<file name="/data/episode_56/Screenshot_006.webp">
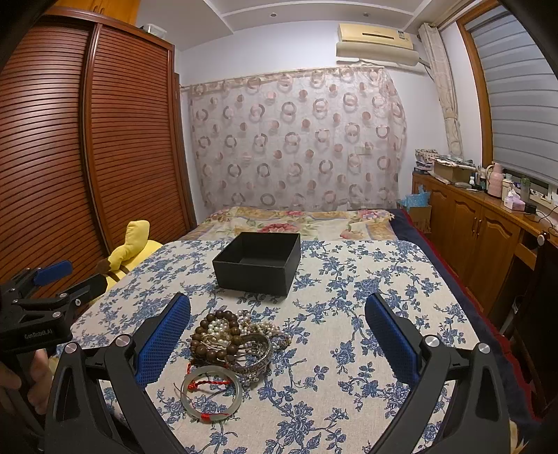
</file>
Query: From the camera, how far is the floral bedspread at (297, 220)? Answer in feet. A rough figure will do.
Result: 5 ft
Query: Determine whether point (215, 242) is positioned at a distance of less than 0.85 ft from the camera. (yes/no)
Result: no
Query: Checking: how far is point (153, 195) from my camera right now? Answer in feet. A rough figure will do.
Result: 4 ft
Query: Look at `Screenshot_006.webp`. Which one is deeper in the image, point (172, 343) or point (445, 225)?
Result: point (445, 225)
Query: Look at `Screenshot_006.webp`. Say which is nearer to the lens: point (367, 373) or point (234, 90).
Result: point (367, 373)
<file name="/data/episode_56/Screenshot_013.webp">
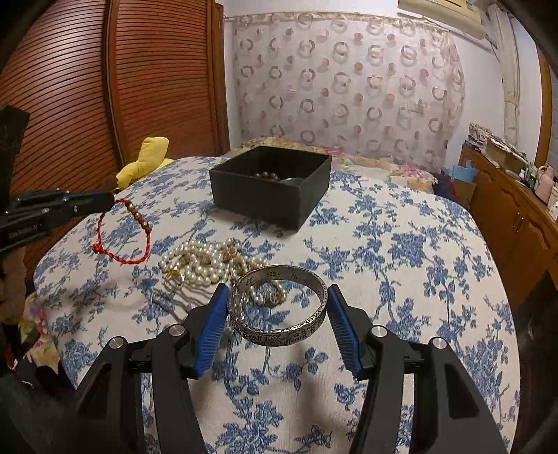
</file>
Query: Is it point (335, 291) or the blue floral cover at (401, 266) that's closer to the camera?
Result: point (335, 291)
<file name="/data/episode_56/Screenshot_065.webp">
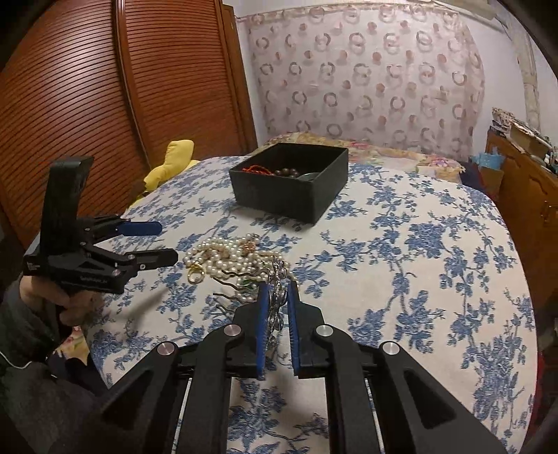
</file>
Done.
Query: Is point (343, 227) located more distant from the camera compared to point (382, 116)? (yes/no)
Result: no
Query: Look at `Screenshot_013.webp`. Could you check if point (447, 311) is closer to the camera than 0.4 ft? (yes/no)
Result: no
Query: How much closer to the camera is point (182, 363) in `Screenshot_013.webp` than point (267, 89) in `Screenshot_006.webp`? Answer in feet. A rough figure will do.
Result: 6 ft
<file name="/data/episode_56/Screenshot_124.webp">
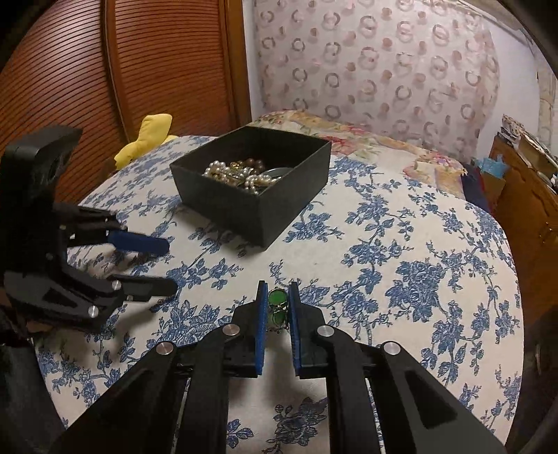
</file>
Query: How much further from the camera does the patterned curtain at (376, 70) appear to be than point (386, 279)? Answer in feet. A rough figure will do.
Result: 4 ft
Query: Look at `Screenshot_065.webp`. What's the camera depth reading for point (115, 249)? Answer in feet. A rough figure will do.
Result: 1 ft
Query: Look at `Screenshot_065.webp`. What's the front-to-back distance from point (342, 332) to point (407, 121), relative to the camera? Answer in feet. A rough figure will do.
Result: 5 ft
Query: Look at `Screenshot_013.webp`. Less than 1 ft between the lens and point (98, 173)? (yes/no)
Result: no
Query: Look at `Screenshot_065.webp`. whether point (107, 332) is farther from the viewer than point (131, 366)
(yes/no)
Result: yes
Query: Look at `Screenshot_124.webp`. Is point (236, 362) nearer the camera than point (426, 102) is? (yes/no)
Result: yes
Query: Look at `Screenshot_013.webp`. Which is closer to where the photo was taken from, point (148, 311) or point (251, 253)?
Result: point (148, 311)
